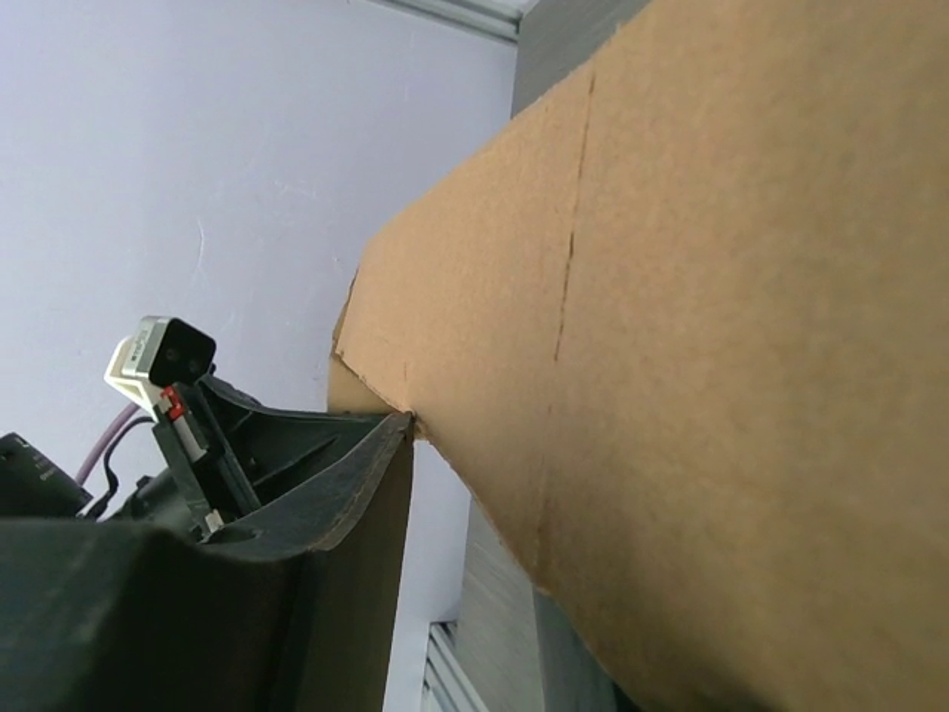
Q1. I want to know the distance between the gripper fingertips and the cardboard seen at (660, 319).
A1. approx. 0.094 metres

